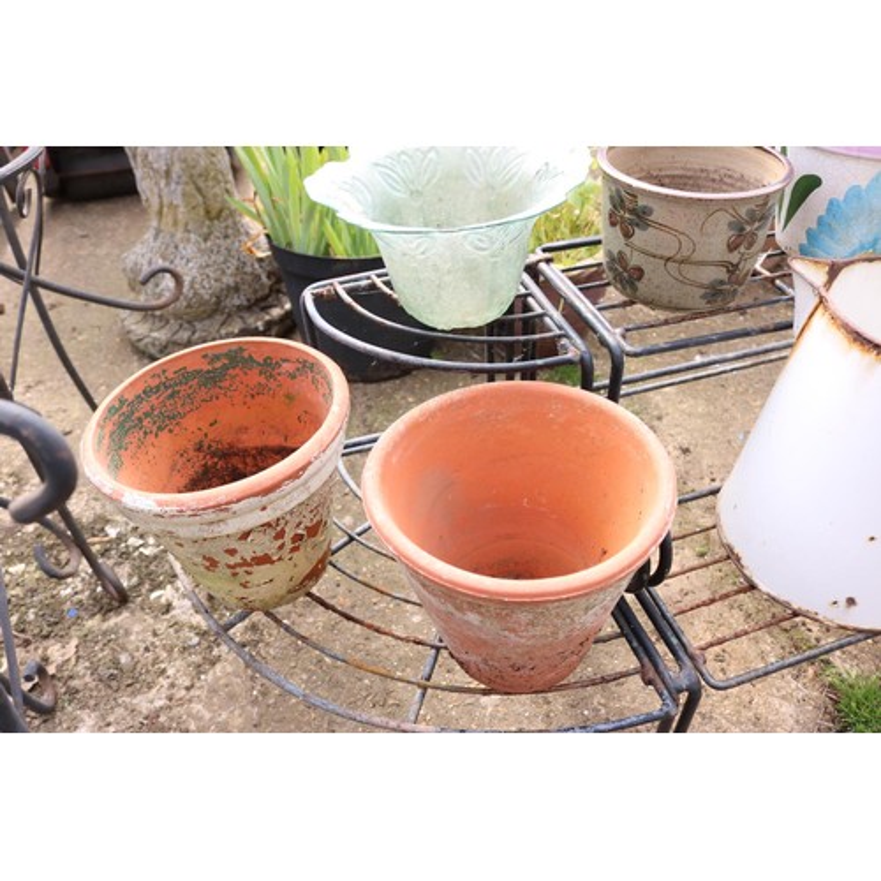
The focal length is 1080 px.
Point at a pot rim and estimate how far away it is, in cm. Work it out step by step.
Position in the image: (531, 585)
Edges: (365, 508), (675, 508)
Apparent span = 675 - 365 = 310 px
Actual span ≈ 19.0 cm
Depth = focal length × actual span / apparent span = 1080 × 19.0 / 310 = 66.2 cm
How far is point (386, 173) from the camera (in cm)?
83.5
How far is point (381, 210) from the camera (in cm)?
83.4
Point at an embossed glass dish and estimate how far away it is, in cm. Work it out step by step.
Position in the image: (450, 221)
Edges: (309, 192), (559, 203)
Apparent span = √((559 - 309)² + (203 - 192)²) = 250 px
Actual span ≈ 18.9 cm
Depth = focal length × actual span / apparent span = 1080 × 18.9 / 250 = 81.6 cm
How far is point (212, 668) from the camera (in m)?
1.087
